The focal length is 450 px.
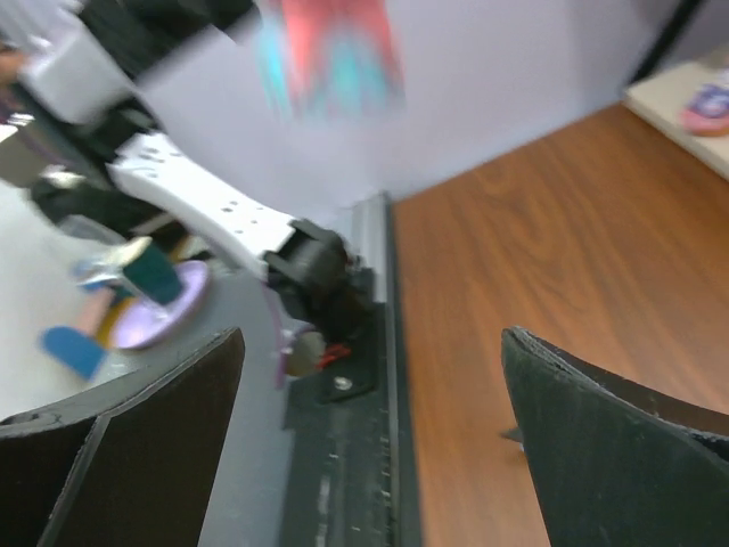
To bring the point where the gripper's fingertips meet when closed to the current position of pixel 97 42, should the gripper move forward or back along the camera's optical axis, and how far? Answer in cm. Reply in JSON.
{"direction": "forward", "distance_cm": 15.6}

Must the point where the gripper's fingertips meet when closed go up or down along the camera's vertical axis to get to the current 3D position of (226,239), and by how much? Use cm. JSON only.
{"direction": "up", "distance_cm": 6.0}

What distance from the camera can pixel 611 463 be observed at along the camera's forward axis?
80mm

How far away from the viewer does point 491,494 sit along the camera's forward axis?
0.34 m

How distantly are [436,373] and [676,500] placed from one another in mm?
392

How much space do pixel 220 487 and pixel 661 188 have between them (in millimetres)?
567

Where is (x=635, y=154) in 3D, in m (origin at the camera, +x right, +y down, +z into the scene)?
(0.311, -0.150, 0.528)

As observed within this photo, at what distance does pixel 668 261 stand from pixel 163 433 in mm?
446

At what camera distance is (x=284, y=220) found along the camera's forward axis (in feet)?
1.54

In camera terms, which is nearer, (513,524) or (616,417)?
(616,417)

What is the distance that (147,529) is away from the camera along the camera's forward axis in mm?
88

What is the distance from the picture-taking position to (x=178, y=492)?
0.10m

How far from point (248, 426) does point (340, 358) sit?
0.13 metres

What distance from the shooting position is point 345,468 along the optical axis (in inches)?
16.48

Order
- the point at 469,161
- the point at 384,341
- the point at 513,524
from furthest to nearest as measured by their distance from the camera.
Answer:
the point at 469,161 > the point at 384,341 > the point at 513,524

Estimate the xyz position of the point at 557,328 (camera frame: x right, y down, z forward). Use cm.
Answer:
(17.1, 4.5, 41.6)

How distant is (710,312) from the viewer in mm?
355

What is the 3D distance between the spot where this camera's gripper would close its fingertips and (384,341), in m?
0.36

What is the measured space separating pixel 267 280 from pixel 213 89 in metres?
0.36

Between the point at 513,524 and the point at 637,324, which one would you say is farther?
the point at 637,324

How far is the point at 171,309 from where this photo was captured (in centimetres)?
78.4

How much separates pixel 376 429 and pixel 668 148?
1.481 ft

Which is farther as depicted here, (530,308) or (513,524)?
(530,308)

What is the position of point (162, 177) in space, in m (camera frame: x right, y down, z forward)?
(-0.219, -0.107, 0.461)

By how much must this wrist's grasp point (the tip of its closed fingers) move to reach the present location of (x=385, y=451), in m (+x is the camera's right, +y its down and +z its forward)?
(0.012, 0.140, 0.263)

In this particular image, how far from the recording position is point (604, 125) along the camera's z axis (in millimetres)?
596

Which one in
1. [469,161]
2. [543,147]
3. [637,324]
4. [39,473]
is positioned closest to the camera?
[39,473]
